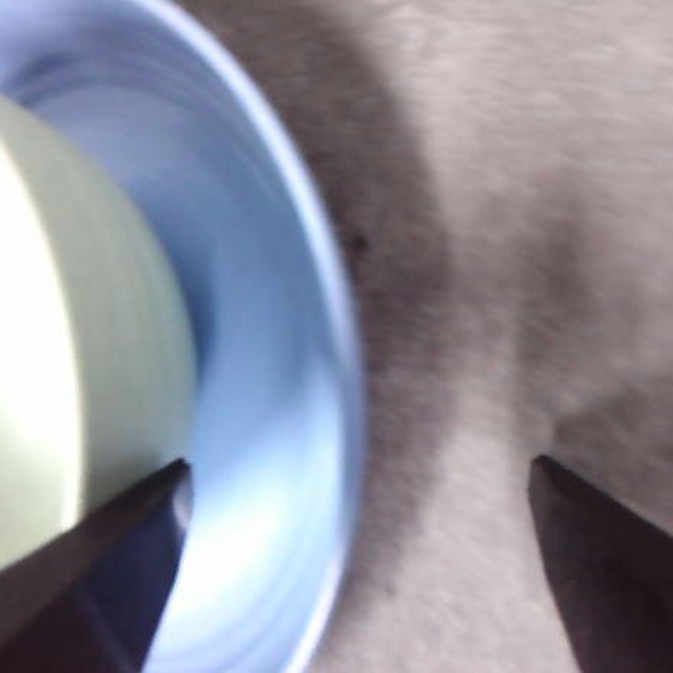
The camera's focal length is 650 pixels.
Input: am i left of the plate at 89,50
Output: No
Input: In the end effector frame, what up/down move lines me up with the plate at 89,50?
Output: 7.6 cm up
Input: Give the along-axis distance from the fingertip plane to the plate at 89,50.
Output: 7.8 cm
